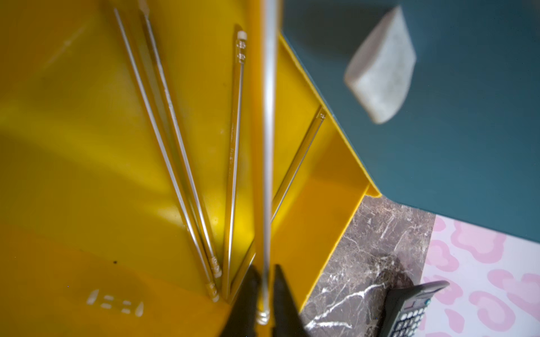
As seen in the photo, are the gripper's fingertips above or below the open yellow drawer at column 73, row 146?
Below.
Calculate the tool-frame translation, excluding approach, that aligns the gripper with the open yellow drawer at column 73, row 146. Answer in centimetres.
10.4 cm left; 5.2 cm up.
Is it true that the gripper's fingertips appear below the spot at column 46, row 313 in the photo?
No.
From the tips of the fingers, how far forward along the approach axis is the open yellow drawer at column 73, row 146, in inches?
Roughly 1.4 in.
